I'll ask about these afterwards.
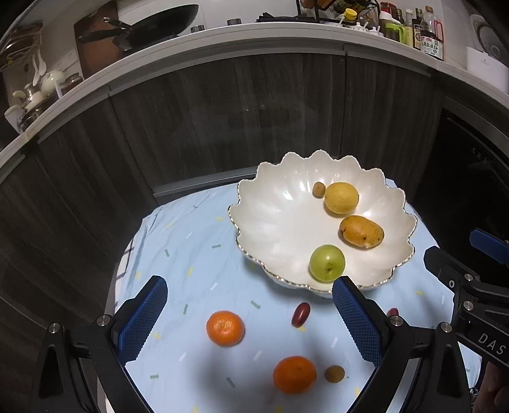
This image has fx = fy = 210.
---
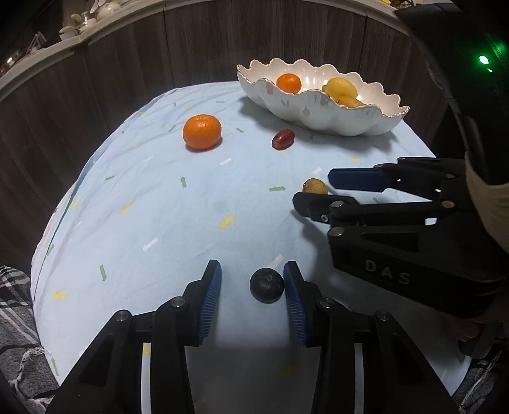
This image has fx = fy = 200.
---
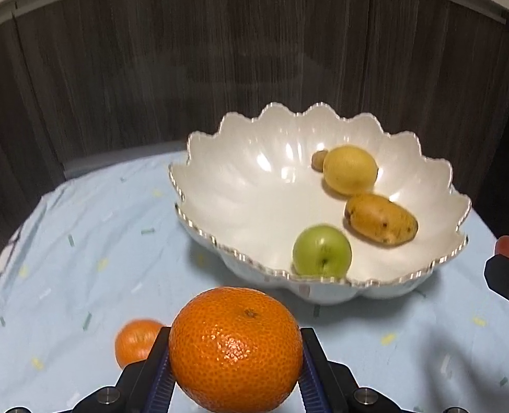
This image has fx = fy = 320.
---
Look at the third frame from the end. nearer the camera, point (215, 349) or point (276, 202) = point (215, 349)
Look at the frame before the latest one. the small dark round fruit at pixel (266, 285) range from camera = 109 millimeters
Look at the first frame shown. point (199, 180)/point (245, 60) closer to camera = point (245, 60)
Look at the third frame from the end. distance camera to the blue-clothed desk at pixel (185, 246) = 331 millimeters
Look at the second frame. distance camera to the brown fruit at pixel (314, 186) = 151 millimeters
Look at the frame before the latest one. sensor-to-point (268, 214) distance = 156 millimeters
